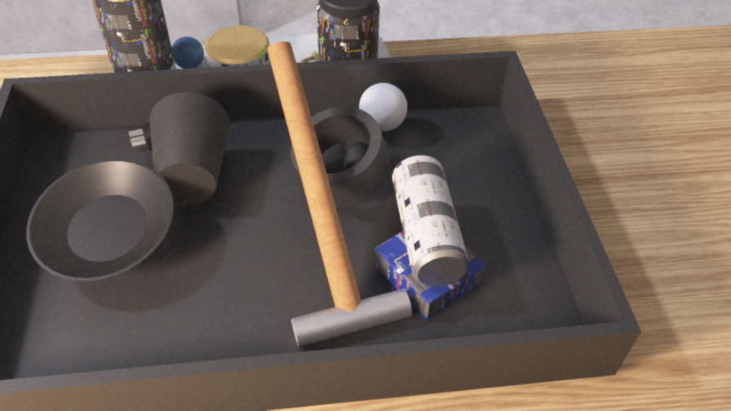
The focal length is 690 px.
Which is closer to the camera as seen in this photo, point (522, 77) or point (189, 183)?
point (189, 183)

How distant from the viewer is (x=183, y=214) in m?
0.749

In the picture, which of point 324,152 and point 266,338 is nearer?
point 266,338

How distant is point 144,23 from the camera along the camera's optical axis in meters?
0.794

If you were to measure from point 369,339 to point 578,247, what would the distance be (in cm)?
22.0

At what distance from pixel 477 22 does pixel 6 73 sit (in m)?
1.564

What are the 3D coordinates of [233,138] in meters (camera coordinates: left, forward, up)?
(0.159, 0.833, 0.081)

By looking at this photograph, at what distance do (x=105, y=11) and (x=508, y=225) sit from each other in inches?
20.03

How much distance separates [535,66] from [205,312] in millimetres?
563

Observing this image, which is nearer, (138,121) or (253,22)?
(138,121)

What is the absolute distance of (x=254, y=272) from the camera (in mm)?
699

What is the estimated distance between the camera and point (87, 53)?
2023mm

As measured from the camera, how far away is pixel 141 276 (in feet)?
2.276

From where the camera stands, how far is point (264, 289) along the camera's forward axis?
686 mm

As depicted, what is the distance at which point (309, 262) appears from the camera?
70.9 centimetres

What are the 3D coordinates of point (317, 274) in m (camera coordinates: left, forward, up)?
(0.048, 0.700, -0.070)

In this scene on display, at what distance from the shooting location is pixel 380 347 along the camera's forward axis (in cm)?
56.3

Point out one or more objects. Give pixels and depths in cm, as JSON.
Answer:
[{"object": "cup", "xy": [188, 144], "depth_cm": 71.1}, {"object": "hammer", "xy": [326, 223], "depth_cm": 65.4}, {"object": "ball", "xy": [188, 52], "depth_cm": 89.5}]
